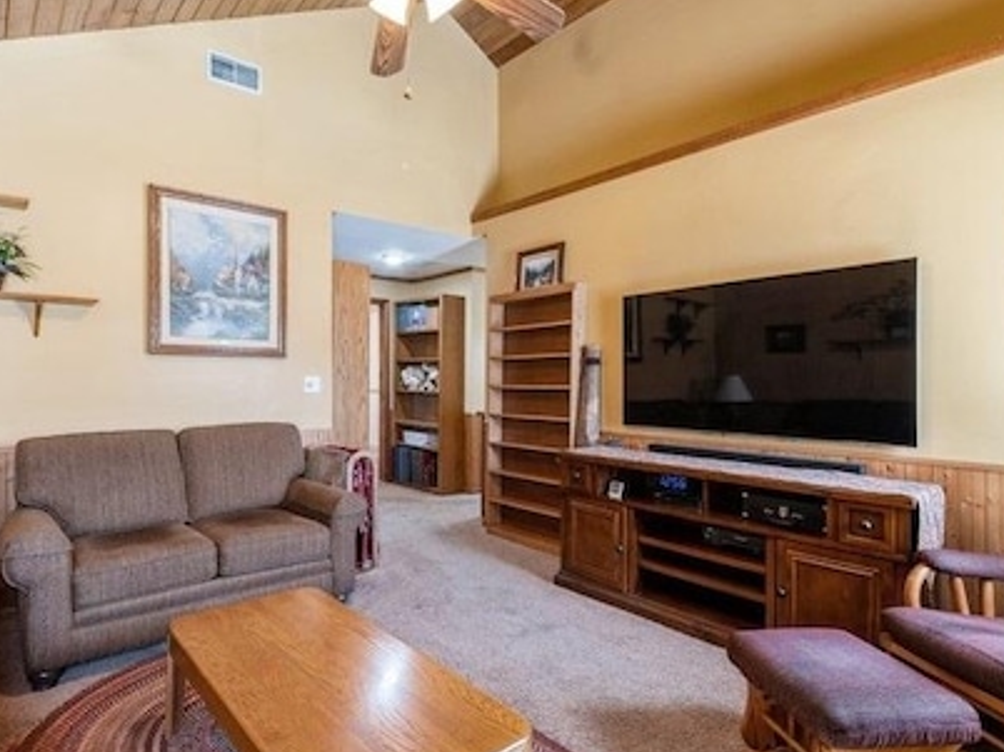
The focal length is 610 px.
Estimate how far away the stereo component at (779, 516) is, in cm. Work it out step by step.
Endpoints: (741, 504), (827, 518)
True span ≈ 36.9 cm
Span in the image = √((827 - 741)² + (518 - 504)²) = 87 px
Depth = focal length · true span / span in the image = 610 · 36.9 / 87 = 258.7 cm
